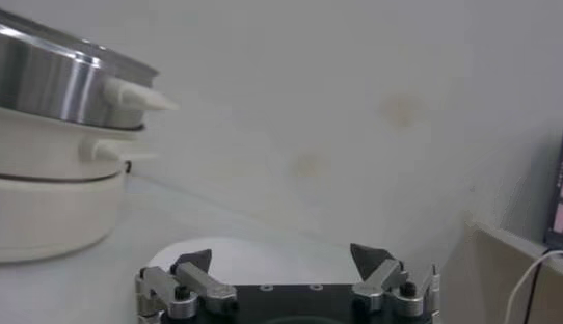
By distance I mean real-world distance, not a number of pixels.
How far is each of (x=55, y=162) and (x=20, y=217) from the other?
0.058 metres

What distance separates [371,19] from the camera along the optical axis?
68.9 centimetres

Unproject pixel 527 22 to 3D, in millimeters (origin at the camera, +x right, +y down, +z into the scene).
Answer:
(480, -272, 694)

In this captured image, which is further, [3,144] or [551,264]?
[551,264]

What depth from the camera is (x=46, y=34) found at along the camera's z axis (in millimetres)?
272

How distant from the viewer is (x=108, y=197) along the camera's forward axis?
15.09 inches

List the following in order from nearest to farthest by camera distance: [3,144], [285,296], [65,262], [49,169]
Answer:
[285,296] → [3,144] → [49,169] → [65,262]

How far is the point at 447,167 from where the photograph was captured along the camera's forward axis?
730 mm

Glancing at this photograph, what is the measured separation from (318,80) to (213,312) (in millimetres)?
614

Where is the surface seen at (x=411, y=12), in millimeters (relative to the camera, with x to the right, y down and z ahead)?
(254, -291, 688)

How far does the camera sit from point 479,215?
745 millimetres

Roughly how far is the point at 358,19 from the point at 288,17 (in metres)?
0.139

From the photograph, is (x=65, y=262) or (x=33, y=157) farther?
(x=65, y=262)

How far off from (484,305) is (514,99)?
1.460 feet

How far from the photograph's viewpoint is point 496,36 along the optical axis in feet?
2.285

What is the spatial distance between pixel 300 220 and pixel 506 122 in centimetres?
47.1

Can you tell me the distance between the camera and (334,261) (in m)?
0.646

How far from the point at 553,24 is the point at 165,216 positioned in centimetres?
82.3

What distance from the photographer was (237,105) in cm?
71.2

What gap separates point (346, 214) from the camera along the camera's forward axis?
0.743 metres

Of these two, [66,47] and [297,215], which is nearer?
[66,47]

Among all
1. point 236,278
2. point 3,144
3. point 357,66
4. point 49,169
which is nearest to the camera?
point 3,144

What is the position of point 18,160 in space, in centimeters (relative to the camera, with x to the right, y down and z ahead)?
(-22.9, -0.1, 28.5)
